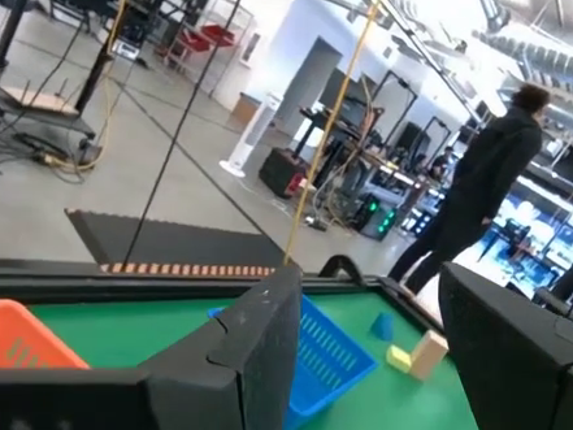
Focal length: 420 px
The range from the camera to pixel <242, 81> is 597.1 cm.
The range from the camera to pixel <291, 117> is 570.1 cm.
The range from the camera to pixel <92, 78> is 295.5 cm.
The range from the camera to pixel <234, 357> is 6.3 cm.
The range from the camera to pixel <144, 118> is 438.0 cm.
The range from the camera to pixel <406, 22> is 515.3 cm.
